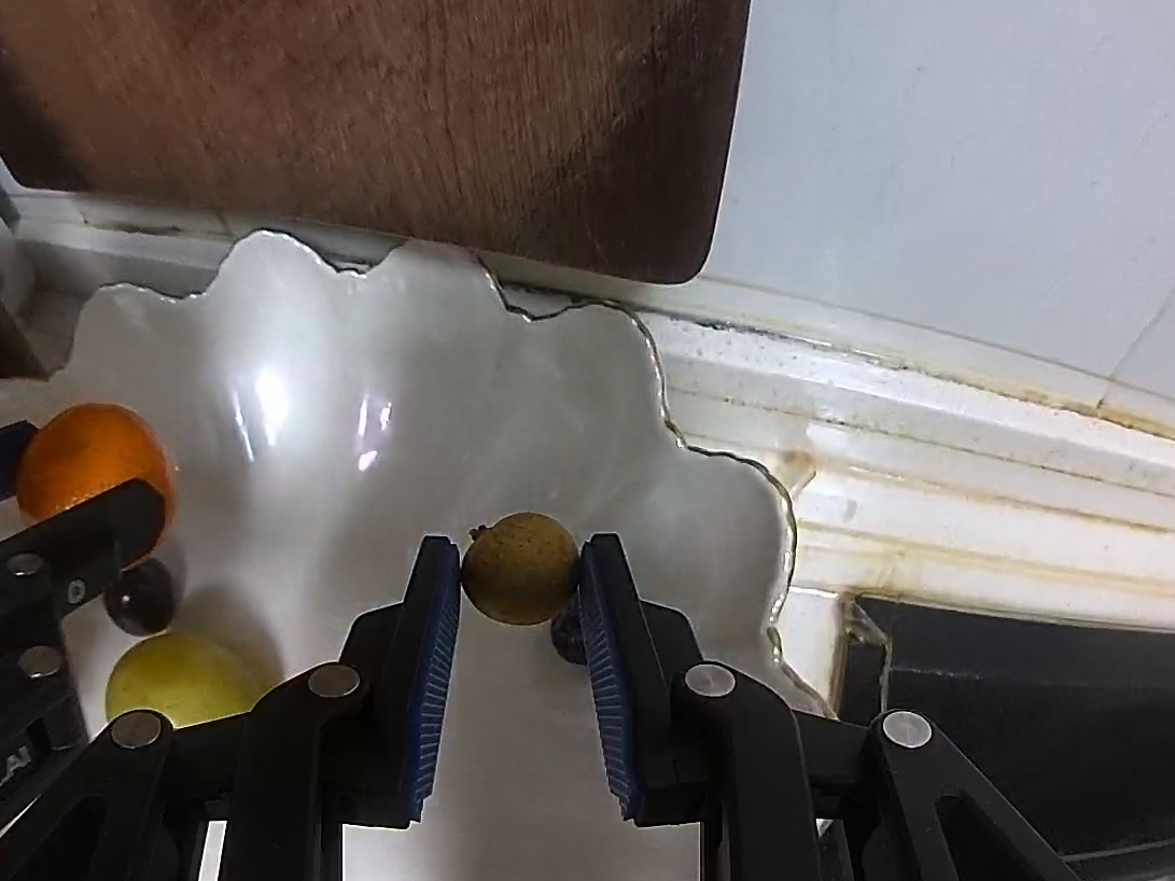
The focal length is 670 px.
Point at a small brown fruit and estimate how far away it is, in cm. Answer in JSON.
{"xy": [518, 565], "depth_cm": 11.9}
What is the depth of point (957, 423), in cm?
18.5
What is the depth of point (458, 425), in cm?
21.5
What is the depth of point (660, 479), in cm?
17.2
